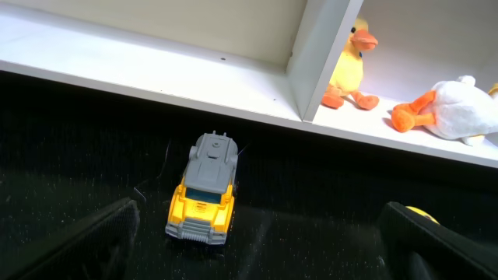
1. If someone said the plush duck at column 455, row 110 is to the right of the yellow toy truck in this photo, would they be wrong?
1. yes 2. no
2
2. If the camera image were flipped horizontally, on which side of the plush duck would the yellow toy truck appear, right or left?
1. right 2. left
1
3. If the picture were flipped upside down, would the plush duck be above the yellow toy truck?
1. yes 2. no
2
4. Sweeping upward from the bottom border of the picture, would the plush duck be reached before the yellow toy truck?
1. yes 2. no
2
